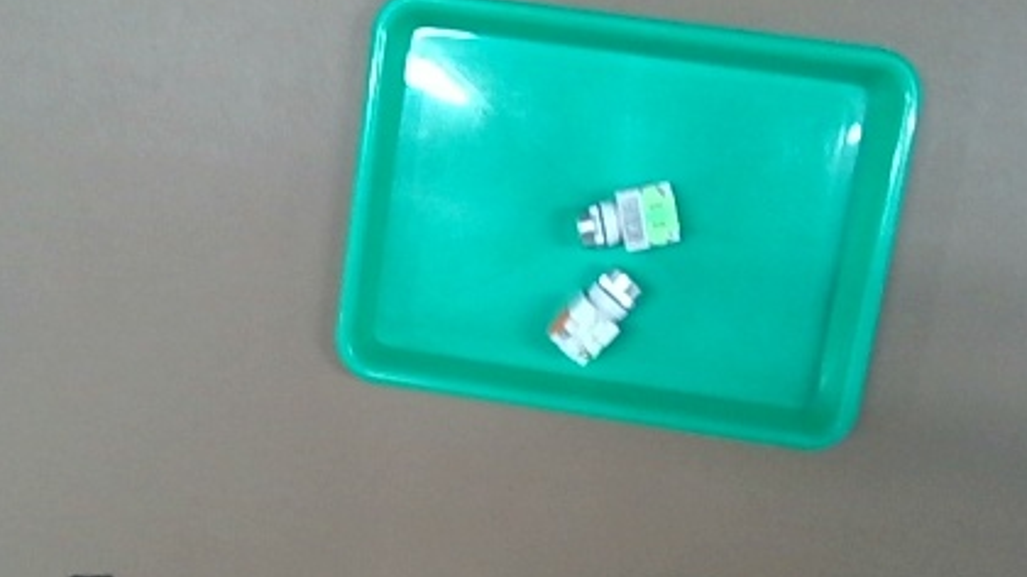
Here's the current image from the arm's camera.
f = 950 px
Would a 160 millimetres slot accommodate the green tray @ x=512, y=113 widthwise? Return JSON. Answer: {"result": false}
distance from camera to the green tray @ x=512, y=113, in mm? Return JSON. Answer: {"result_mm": 616}
